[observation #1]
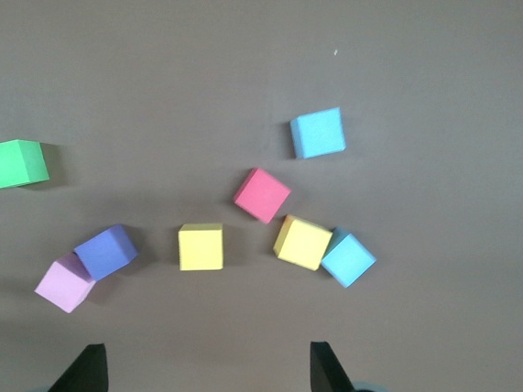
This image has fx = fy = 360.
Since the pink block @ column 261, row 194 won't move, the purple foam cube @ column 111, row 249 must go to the right in the image to meet it.
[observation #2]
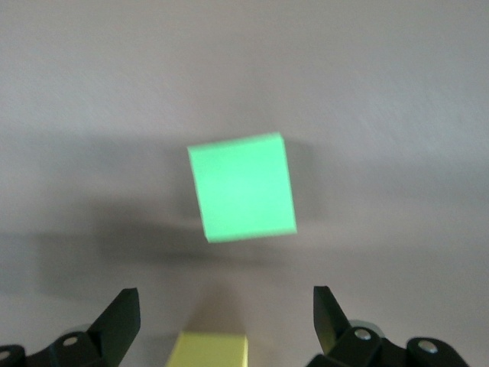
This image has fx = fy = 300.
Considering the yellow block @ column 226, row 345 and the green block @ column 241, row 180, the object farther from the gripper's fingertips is the yellow block.
